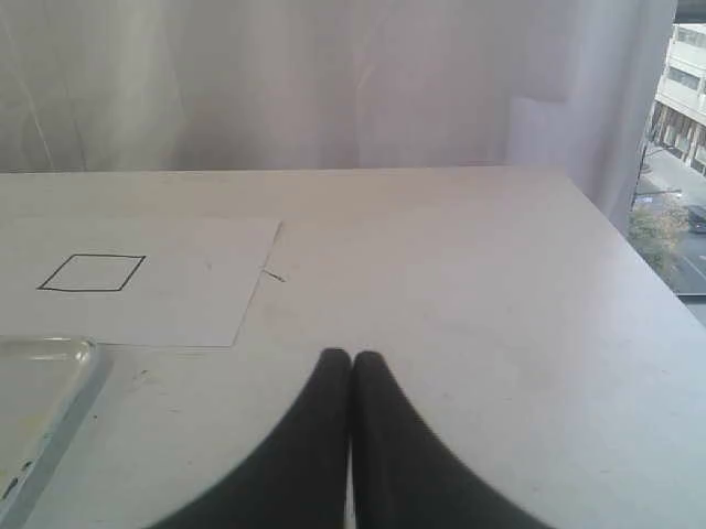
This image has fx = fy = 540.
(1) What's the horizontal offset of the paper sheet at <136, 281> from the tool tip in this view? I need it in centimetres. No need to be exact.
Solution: left 20
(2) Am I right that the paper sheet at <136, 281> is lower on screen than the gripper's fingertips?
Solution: no
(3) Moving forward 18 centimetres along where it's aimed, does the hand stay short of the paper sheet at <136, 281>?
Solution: yes
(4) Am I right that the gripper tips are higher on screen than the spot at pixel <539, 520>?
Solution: yes
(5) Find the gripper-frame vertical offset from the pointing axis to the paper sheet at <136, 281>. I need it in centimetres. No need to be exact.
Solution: down 14
